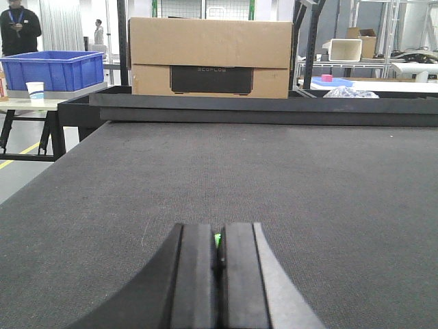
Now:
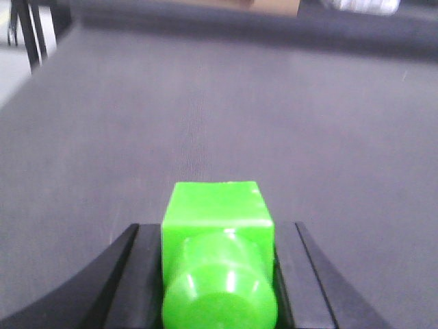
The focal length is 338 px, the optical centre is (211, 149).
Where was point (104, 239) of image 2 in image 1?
[136, 241]
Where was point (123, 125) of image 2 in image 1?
[147, 175]
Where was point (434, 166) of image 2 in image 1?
[431, 187]
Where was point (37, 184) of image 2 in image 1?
[76, 212]
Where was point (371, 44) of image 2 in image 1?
[356, 115]
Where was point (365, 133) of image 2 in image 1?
[362, 170]
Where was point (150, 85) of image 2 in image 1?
[168, 152]
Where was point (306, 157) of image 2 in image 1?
[312, 186]
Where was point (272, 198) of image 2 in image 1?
[284, 212]
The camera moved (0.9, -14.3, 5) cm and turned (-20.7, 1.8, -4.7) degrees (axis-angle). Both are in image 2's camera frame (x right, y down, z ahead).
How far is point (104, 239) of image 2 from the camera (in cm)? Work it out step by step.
Same point in image 1: (136, 241)
Lens distortion: small
Without the rotation = (136, 241) rotated by (20.7, -1.8, 4.7) degrees = (125, 110)
Parallax in y = 110 - 239 = -129 px
Pixels from centre = 110 - 149 = -39 px
Depth = (focal length × move down - pixels from centre × move ahead) / parallax = (338 × (-14.3) - (-39) × 5) / (-129) = (-4833.4 - (-195)) / (-129) = -4638.4 / (-129) = 36.0 cm
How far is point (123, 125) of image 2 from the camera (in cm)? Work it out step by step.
Same point in image 1: (147, 175)
Lens distortion: small
Without the rotation = (147, 175) rotated by (20.7, -1.8, 4.7) degrees = (136, 44)
Parallax in y = 44 - 125 = -81 px
Pixels from centre = 44 - 149 = -105 px
Depth = (focal length × move down - pixels from centre × move ahead) / parallax = (338 × (-14.3) - (-105) × 5) / (-81) = (-4833.4 - (-525)) / (-81) = -4308.4 / (-81) = 53.2 cm
